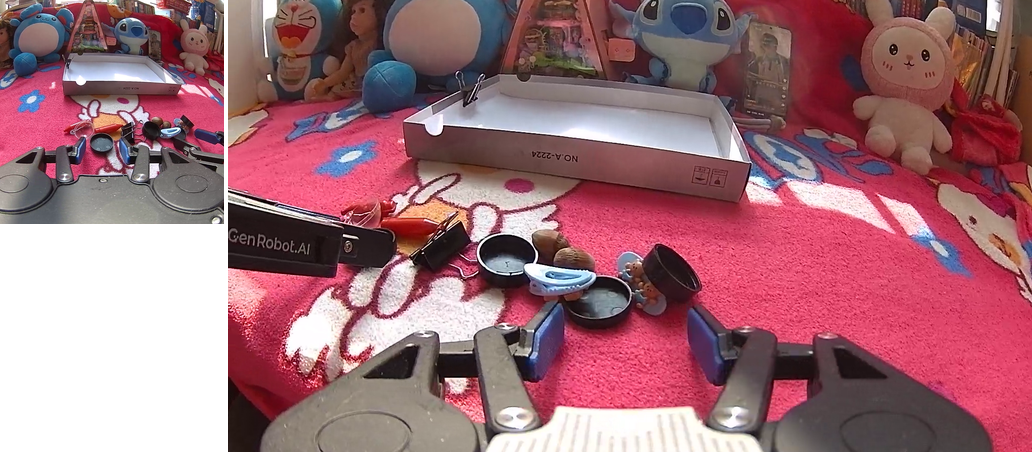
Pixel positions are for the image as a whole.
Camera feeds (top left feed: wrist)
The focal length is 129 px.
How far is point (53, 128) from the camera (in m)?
0.197
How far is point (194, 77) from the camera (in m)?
0.454
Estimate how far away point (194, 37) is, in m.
0.445
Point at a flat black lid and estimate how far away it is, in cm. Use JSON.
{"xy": [102, 143], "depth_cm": 17.8}
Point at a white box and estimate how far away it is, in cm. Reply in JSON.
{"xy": [159, 89], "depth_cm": 29.3}
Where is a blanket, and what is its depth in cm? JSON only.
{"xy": [18, 131], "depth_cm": 18.0}
